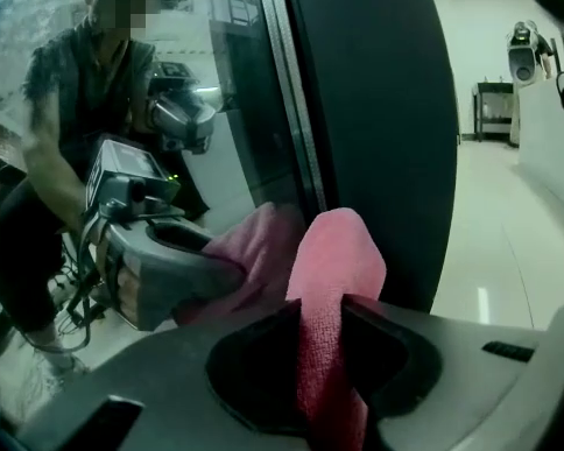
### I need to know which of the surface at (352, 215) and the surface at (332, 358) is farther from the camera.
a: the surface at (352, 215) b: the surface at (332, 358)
a

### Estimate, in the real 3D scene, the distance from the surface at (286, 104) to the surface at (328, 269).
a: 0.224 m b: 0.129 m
b

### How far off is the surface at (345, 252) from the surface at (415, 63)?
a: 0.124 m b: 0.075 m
a

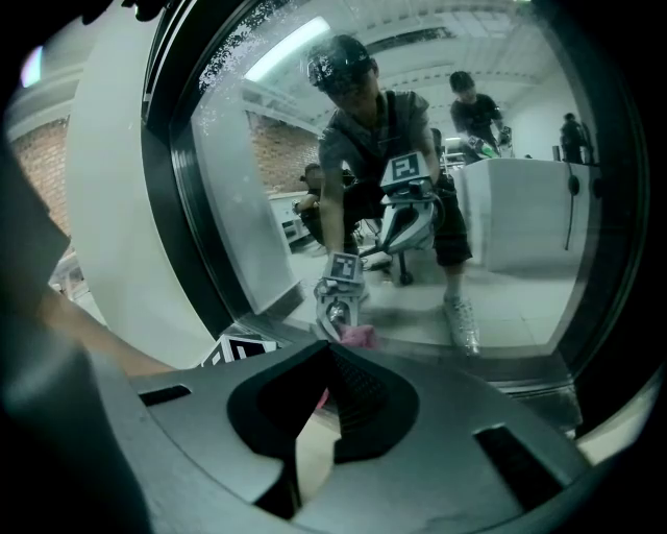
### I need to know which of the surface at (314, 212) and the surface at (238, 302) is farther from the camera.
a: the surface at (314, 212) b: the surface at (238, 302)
a

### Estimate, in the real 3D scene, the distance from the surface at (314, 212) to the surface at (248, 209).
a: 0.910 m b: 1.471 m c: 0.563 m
a

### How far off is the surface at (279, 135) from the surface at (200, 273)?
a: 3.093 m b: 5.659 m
a

